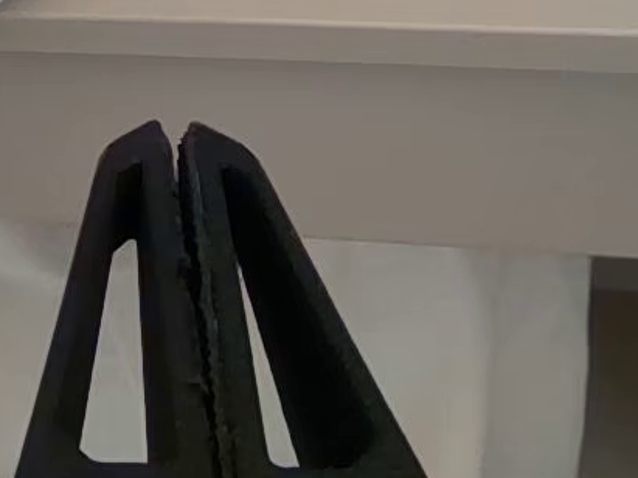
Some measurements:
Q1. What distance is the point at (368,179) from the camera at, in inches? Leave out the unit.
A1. 14.3

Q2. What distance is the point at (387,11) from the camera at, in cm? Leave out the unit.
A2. 32.0

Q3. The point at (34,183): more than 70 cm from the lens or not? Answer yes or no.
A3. no

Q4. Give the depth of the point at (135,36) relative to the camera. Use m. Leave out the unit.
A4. 0.309

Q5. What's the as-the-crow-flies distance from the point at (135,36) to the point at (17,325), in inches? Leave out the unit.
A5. 12.0

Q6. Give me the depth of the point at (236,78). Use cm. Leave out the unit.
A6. 32.6

